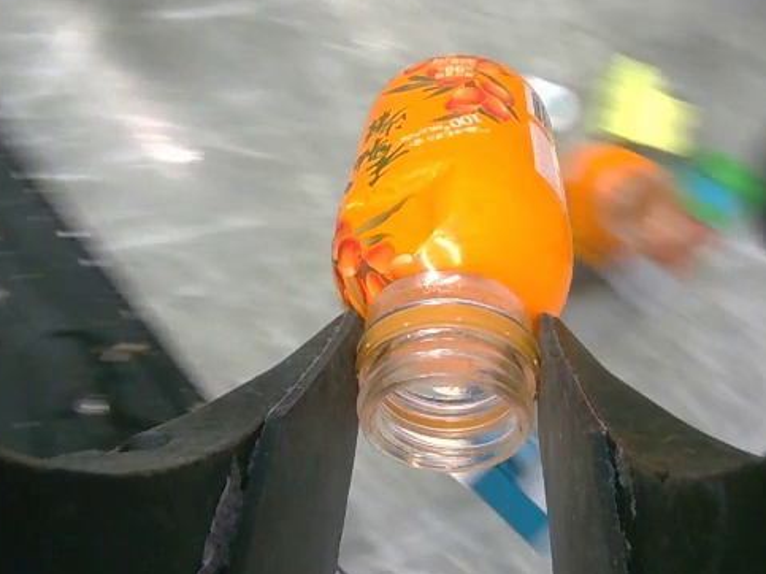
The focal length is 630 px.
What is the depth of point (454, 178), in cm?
14.6
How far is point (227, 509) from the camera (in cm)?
6.7
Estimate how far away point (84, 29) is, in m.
0.36
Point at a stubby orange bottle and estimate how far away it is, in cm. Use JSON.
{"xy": [452, 254], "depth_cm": 13.9}
